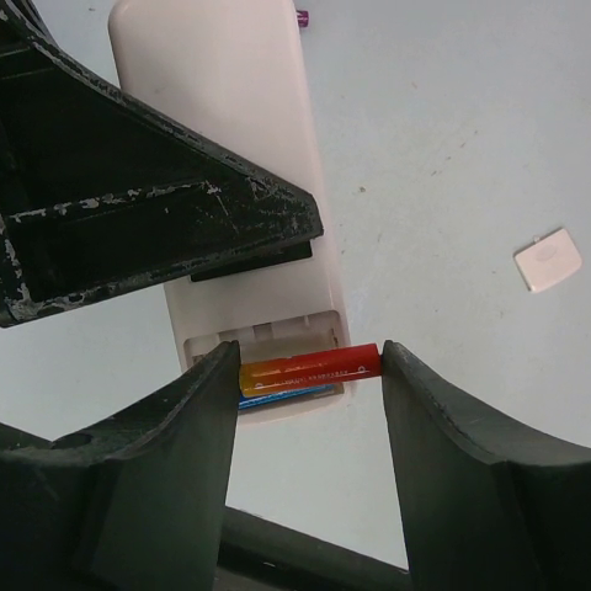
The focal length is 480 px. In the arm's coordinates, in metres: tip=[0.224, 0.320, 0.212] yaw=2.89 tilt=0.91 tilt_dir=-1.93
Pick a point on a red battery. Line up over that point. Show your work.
Red battery: pixel (309, 365)
Going straight down, the gripper lands at: (310, 353)
Offset right in the picture ≈ -0.001 m
Offset up in the picture ≈ -0.003 m
Picture right, in the arm's axes = (cos(yaw), sin(yaw)) = (cos(2.89), sin(2.89)) = (-0.969, 0.249)
Picture up, in the arm's axes = (-sin(yaw), cos(yaw)) = (-0.249, -0.969)
Move = offset right × picture right + offset up × picture up = -0.001 × (-0.969, 0.249) + (-0.003) × (-0.249, -0.969) = (0.002, 0.003) m
New position = tip + move = (0.224, 0.320) + (0.002, 0.003) = (0.226, 0.323) m
Length of the move = √(0.002² + 0.003²) = 0.004 m
Lined up to begin with (within 0.02 m)? 0.004 < 0.02, so yes
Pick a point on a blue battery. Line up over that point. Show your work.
Blue battery: pixel (282, 395)
Going straight down, the gripper lands at: (310, 353)
Offset right in the picture ≈ -0.009 m
Offset up in the picture ≈ -0.015 m
Picture right, in the arm's axes = (cos(yaw), sin(yaw)) = (cos(2.89), sin(2.89)) = (-0.969, 0.249)
Picture up, in the arm's axes = (-sin(yaw), cos(yaw)) = (-0.249, -0.969)
Move = offset right × picture right + offset up × picture up = -0.009 × (-0.969, 0.249) + (-0.015) × (-0.249, -0.969) = (0.012, 0.012) m
New position = tip + move = (0.224, 0.320) + (0.012, 0.012) = (0.236, 0.332) m
Length of the move = √(0.012² + 0.012²) = 0.017 m
Lined up to begin with (within 0.02 m)? 0.017 < 0.02, so yes
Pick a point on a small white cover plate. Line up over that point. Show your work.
Small white cover plate: pixel (549, 259)
Going straight down, the gripper lands at: (310, 353)
Offset right in the picture ≈ 0.211 m
Offset up in the picture ≈ 0.048 m
Picture right, in the arm's axes = (cos(yaw), sin(yaw)) = (cos(2.89), sin(2.89)) = (-0.969, 0.249)
Picture up, in the arm's axes = (-sin(yaw), cos(yaw)) = (-0.249, -0.969)
Move = offset right × picture right + offset up × picture up = 0.211 × (-0.969, 0.249) + 0.048 × (-0.249, -0.969) = (-0.216, 0.006) m
New position = tip + move = (0.224, 0.320) + (-0.216, 0.006) = (0.008, 0.326) m
Length of the move = √((-0.216)² + 0.006²) = 0.216 m
Lined up to begin with (within 0.02 m)? 0.216 ≥ 0.02, so no
